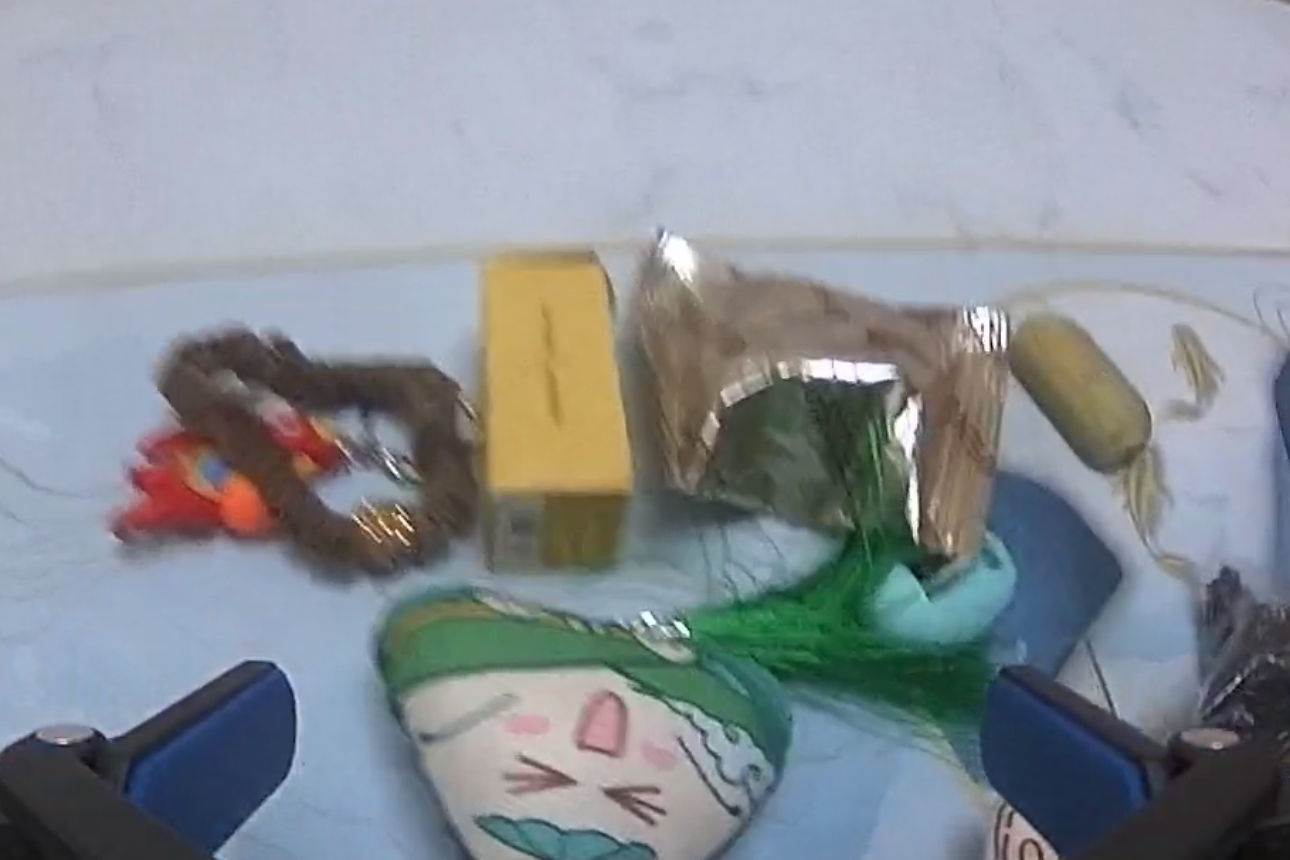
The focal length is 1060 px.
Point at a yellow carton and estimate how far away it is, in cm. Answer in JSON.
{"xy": [553, 424], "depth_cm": 22.7}
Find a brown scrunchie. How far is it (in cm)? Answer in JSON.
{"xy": [207, 378], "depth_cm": 22.8}
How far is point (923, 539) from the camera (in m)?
0.222
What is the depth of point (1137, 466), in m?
0.292
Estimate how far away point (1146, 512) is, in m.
0.280
